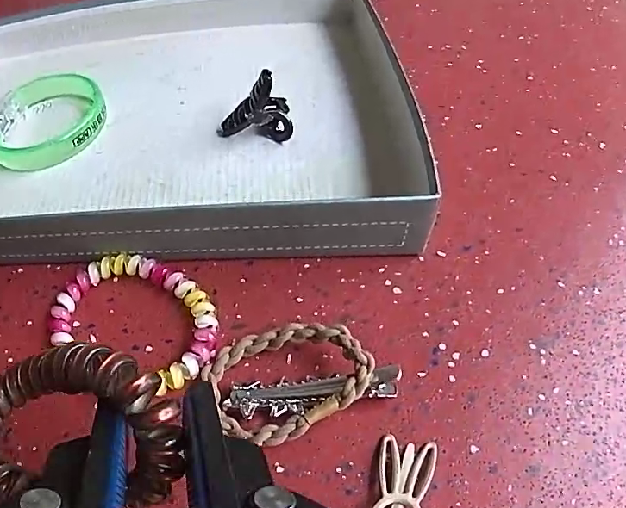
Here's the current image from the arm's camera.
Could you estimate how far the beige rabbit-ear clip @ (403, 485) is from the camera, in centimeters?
About 17.0 cm.
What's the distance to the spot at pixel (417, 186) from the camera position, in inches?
About 9.1 in.
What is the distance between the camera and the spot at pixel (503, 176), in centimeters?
About 26.6 cm.
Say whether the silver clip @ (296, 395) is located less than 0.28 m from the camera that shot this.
Yes.
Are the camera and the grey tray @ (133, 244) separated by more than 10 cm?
Yes.
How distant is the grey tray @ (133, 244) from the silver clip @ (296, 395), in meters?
About 0.093 m.
